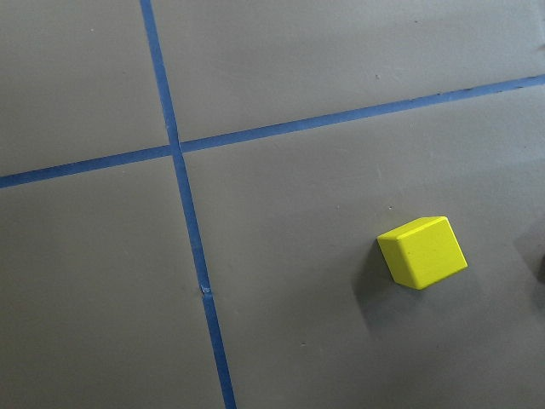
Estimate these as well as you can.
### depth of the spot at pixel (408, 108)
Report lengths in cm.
39.8

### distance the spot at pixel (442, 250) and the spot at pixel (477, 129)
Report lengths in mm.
147

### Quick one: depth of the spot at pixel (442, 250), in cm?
34.1

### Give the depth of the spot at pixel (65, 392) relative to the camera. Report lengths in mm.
344

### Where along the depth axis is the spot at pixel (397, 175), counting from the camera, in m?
0.393

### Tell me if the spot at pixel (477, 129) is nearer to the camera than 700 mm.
yep

